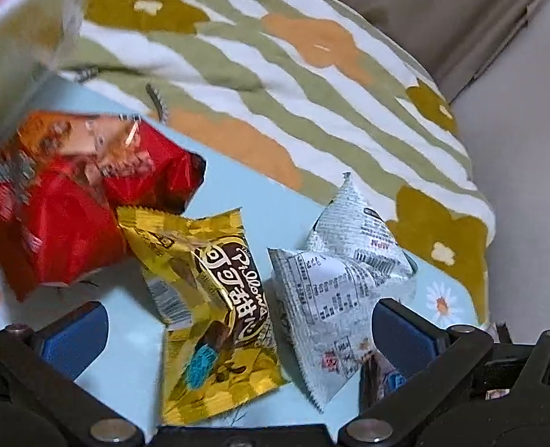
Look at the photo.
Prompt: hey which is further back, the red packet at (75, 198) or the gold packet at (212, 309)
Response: The gold packet

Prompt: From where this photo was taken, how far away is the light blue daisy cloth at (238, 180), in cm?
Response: 30.0 centimeters

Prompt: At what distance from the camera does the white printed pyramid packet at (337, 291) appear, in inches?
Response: 8.7 inches

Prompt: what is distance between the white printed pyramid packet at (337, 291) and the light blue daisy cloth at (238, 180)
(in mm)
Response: 117 millimeters

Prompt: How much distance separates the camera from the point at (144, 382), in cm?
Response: 19.8 centimeters

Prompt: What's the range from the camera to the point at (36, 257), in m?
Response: 0.151 meters

